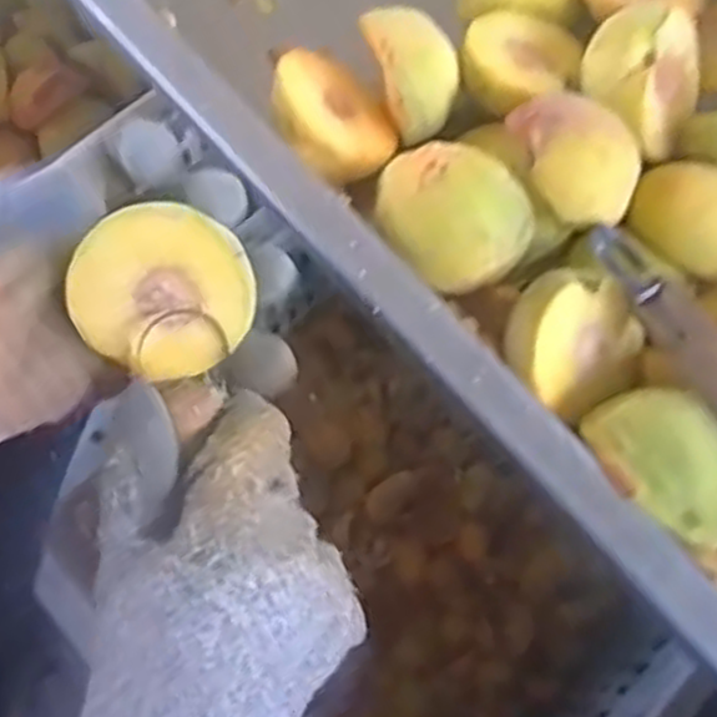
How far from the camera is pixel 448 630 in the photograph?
65.3 cm

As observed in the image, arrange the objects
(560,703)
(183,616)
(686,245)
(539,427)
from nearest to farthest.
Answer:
(183,616)
(539,427)
(686,245)
(560,703)

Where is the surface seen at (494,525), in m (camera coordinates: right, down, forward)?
(0.096, 0.116, 0.670)

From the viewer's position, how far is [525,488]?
0.678m

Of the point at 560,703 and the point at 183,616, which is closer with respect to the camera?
the point at 183,616

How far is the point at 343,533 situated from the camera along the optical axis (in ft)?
2.120

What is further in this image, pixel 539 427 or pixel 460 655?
pixel 460 655

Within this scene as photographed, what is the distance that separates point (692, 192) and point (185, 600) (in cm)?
25.7

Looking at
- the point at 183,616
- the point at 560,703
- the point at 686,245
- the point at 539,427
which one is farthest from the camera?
the point at 560,703

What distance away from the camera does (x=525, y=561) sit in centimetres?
66.6

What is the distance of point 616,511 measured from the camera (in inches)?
13.15

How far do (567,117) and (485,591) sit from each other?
1.287 ft

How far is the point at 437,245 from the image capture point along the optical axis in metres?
0.362

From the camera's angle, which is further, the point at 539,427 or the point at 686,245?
the point at 686,245

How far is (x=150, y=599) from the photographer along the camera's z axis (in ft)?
0.884

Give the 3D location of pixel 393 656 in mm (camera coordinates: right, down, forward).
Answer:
(23, 198, 644)

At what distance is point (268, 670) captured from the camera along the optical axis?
0.923 feet

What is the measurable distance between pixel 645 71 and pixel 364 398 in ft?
1.183

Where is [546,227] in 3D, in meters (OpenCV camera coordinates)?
(0.080, -0.056, 0.394)

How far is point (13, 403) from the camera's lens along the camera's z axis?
29.6cm

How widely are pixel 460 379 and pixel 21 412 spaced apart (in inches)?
6.01

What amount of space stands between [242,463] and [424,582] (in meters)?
0.403

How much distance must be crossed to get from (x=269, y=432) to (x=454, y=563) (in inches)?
15.78
